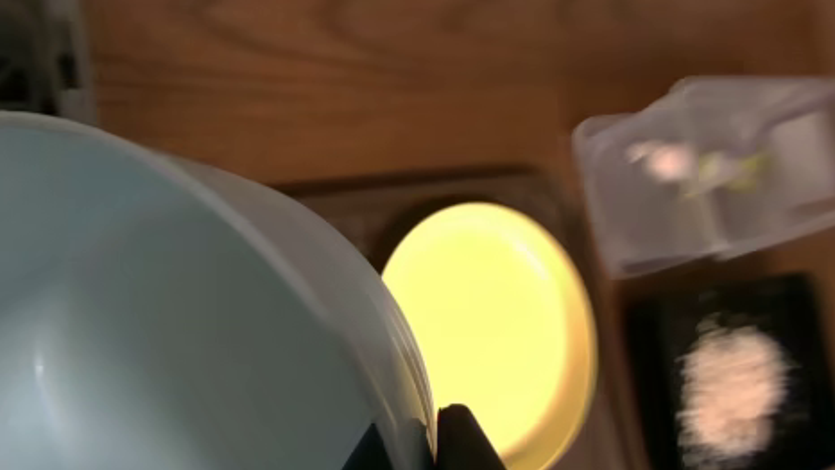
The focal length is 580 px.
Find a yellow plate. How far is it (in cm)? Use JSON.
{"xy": [481, 277], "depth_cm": 41.5}
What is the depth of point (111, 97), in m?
0.316
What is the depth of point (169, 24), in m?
0.340
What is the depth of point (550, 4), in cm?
52.2
